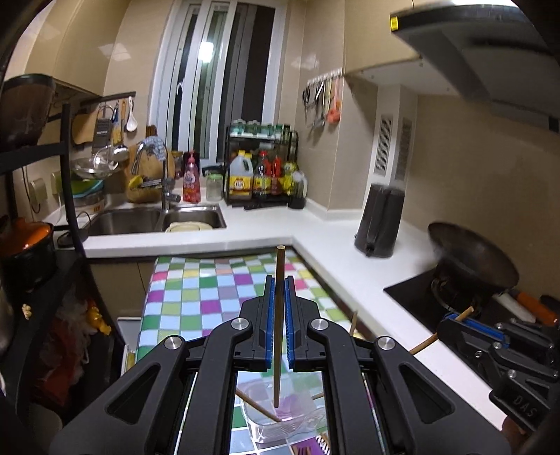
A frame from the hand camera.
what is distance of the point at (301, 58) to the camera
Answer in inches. About 41.5 inches.
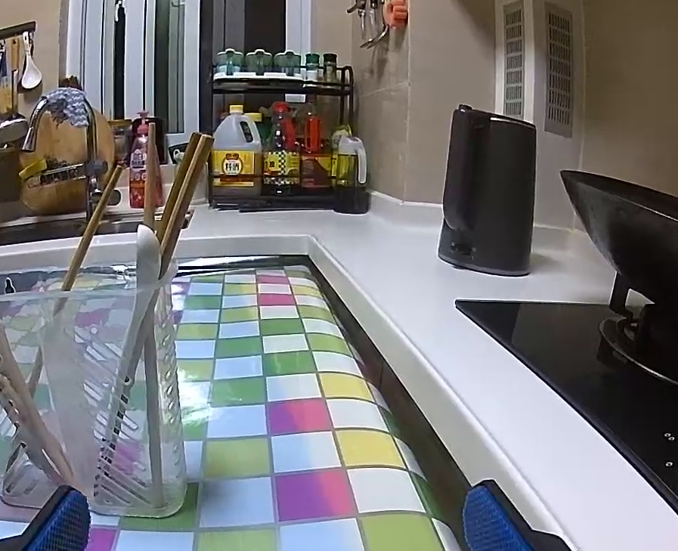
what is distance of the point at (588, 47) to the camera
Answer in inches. About 32.6 inches.
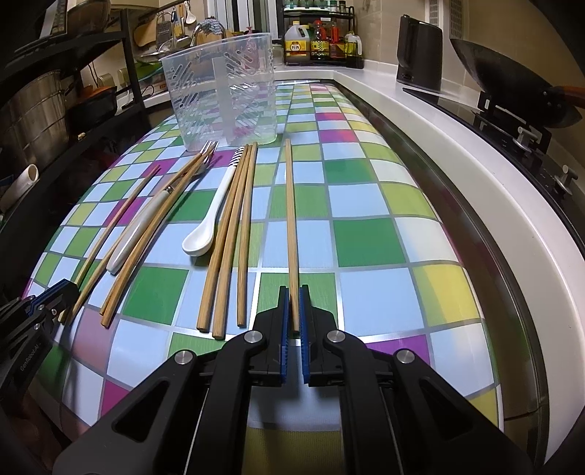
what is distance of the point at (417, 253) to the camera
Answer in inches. About 5.7 inches.
